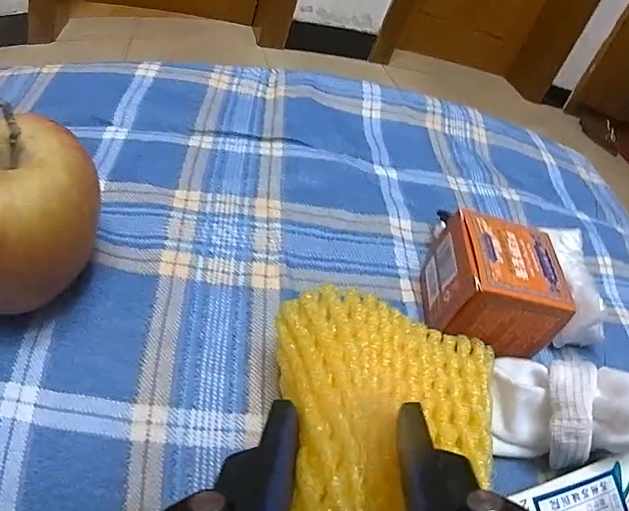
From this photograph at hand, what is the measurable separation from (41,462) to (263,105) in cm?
22.7

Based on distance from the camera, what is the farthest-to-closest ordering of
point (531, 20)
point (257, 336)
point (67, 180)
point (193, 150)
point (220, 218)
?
point (531, 20) → point (193, 150) → point (220, 218) → point (257, 336) → point (67, 180)

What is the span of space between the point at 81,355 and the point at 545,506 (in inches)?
6.59

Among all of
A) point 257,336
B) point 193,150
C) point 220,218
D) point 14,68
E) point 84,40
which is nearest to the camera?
point 257,336

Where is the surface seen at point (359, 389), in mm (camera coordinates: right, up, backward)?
(12, -37, -123)

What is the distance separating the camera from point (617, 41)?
1.807 metres

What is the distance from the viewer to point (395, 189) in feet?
0.824

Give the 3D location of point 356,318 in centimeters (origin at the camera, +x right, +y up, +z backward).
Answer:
(1.3, -1.9, -14.2)

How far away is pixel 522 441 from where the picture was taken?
152mm

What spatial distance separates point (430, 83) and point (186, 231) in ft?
6.044

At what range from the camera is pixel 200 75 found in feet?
0.915

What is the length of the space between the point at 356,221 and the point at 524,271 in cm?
8.7

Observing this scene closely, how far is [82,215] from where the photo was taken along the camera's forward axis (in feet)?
0.458

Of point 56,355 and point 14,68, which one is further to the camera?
point 14,68

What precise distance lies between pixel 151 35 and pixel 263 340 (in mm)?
1714

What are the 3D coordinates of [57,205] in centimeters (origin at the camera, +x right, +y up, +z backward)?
(-8.0, 1.7, -12.8)

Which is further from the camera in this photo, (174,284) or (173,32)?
(173,32)

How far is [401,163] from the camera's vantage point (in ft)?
0.892

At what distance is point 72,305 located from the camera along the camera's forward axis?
156 millimetres

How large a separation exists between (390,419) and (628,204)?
205.7 centimetres

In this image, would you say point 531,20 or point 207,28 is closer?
point 207,28

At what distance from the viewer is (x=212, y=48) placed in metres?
1.544

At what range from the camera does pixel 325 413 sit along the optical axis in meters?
0.117
